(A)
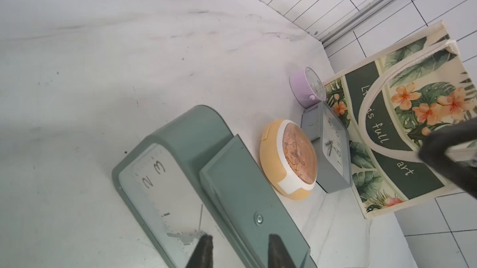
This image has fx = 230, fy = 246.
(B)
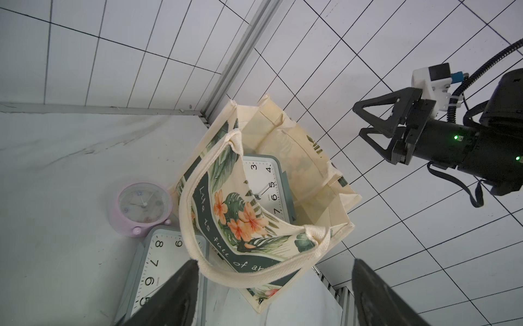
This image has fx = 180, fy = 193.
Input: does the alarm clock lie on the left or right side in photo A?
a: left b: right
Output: b
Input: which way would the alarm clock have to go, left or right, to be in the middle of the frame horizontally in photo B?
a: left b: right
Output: b
